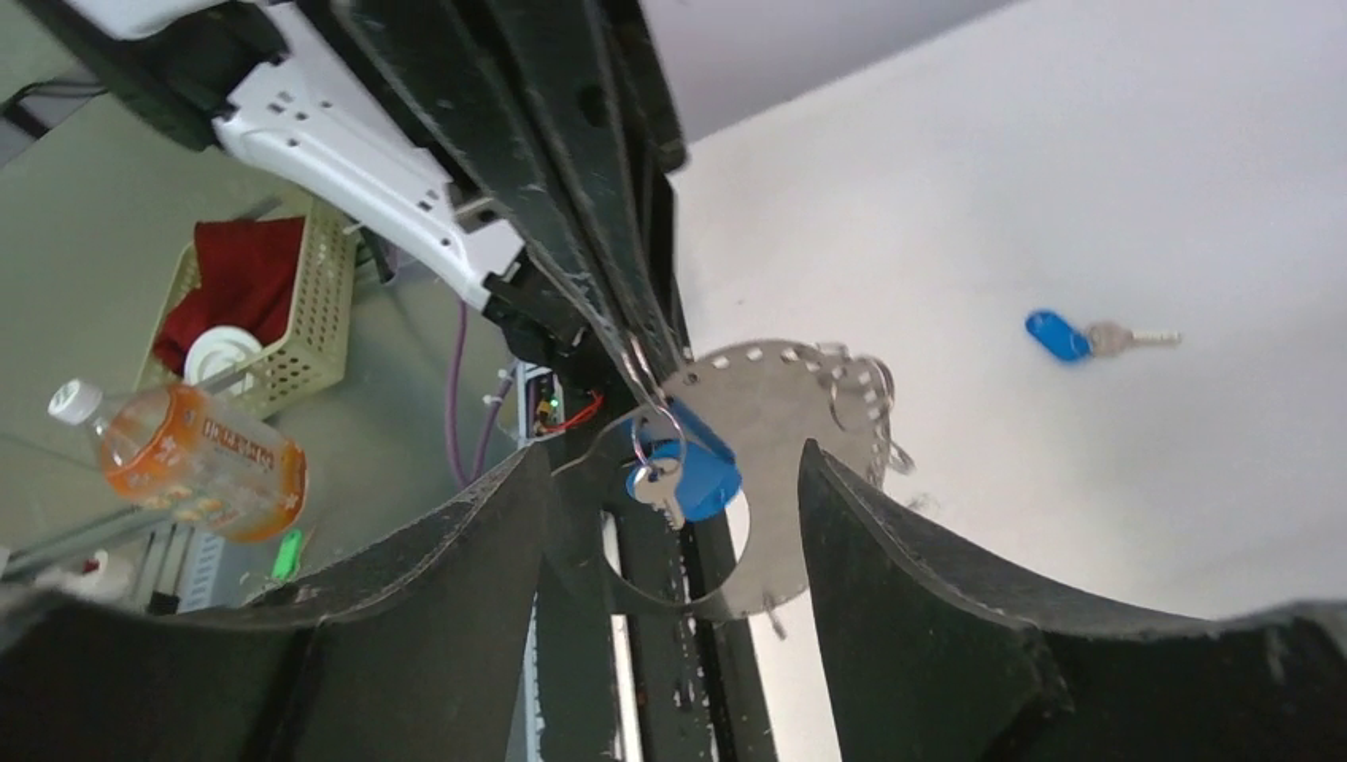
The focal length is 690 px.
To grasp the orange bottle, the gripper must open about 10.0 cm.
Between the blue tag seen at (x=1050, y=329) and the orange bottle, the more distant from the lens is the orange bottle.
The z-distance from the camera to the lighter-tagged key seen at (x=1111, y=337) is 44.9 cm.
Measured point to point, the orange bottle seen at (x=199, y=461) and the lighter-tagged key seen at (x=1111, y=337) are 68.8 cm apart.
